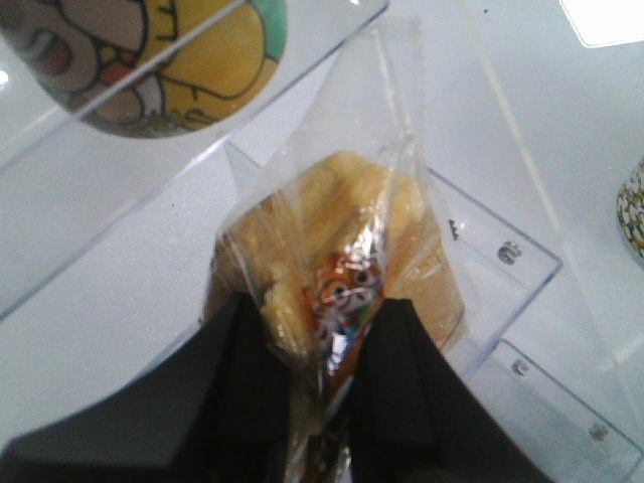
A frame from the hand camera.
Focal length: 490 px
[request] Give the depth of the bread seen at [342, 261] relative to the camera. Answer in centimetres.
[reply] 10.0 cm
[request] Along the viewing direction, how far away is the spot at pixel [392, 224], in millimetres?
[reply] 115 mm
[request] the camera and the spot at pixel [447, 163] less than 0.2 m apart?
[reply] nope
